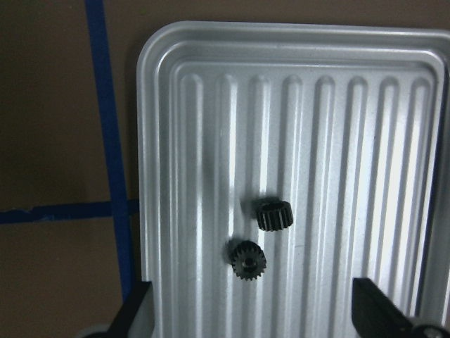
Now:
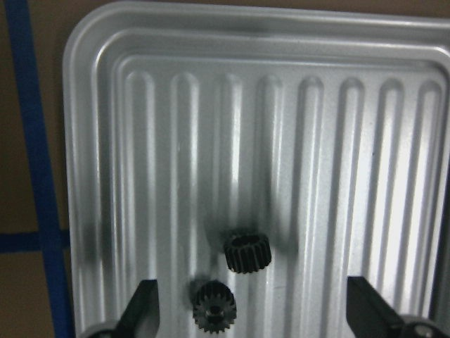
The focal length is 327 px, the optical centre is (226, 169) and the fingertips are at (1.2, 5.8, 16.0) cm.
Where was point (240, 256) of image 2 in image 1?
[269, 218]
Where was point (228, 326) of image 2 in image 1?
[260, 274]
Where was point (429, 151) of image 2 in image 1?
[420, 134]
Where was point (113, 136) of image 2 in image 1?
[170, 125]
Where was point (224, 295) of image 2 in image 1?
[256, 250]
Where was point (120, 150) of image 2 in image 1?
[175, 136]
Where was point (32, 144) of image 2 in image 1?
[107, 132]
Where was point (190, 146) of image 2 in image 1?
[229, 133]
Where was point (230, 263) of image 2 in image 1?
[261, 223]
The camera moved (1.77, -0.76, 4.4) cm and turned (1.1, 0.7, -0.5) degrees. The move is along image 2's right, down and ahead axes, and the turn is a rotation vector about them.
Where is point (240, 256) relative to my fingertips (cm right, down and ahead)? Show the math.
In image 1: (269, 218)
Lens distortion: small
With the camera's turn undone = (269, 218) rotated by (-1.1, -0.7, 0.5) degrees = (265, 225)
Shift in y = 225 - 256 = -31 px
Pixels from centre = 225 - 169 = 56 px
Depth = (focal length * move down - pixels from centre * move ahead) / shift = (327 * (-0.76) - 56 * 4.4) / (-31) = (-248.52 - 246.4) / (-31) = -494.92 / (-31) = 16.0 cm
Right of the camera = (x - centre x) * depth / focal length = (240 - 226) * 16.0 / 327 = 0.7 cm
Down from the camera = (y - centre y) * depth / focal length = (256 - 169) * 16.0 / 327 = 4.3 cm
From the fingertips = (right, down, depth) - fingertips = (0.7, 4.3, 16.0) - (1.2, 5.8, 16.0) = (-0.5, -1.5, 0.0) cm
If I closed now, would that point be between the fingertips? maybe
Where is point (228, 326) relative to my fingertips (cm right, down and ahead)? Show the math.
In image 1: (260, 274)
Lens distortion: small
With the camera's turn undone = (260, 274) rotated by (-1.1, -0.7, 0.5) degrees = (255, 281)
Shift in y = 281 - 326 = -45 px
Pixels from centre = 281 - 169 = 112 px
Depth = (focal length * move down - pixels from centre * move ahead) / shift = (327 * (-0.76) - 112 * 4.4) / (-45) = (-248.52 - 492.8) / (-45) = -741.32 / (-45) = 16.5 cm
Right of the camera = (x - centre x) * depth / focal length = (228 - 226) * 16.5 / 327 = 0.1 cm
Down from the camera = (y - centre y) * depth / focal length = (326 - 169) * 16.5 / 327 = 7.9 cm
From the fingertips = (right, down, depth) - fingertips = (0.1, 7.9, 16.5) - (1.2, 5.8, 16.0) = (-1.1, 2.1, 0.5) cm
If I closed now, would that point be between the fingertips? no
